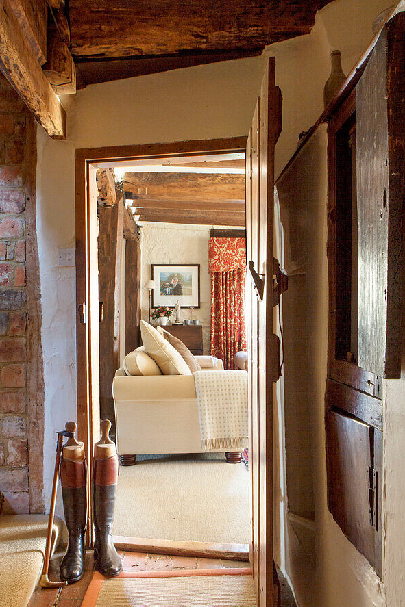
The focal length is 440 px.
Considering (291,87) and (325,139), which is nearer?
(325,139)

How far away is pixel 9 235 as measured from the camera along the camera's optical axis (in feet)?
7.49

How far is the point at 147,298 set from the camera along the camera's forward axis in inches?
289

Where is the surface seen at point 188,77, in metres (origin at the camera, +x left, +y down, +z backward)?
(0.07, -1.11, -2.19)

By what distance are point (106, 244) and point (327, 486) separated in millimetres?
3164

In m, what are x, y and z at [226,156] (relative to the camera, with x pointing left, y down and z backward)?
(-0.12, -0.74, -2.25)

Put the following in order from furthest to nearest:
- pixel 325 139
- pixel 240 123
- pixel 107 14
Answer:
pixel 240 123 > pixel 107 14 > pixel 325 139

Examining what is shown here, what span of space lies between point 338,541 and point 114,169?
142 inches

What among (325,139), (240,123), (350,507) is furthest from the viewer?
(240,123)

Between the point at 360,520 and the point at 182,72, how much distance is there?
2066 mm

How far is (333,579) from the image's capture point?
4.36 feet

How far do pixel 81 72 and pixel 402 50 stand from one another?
5.86 feet

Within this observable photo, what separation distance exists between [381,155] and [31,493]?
2259mm

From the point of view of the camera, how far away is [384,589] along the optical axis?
3.18ft

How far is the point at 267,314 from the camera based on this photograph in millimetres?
1427

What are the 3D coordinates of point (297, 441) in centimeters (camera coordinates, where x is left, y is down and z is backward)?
(-38, 55, -175)

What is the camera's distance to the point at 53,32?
1796mm

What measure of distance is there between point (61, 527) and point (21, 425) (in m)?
0.55

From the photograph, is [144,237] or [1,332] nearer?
[1,332]

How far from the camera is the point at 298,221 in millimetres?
1780

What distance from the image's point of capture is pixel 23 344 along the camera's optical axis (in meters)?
2.28

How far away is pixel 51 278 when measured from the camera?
2.27 m
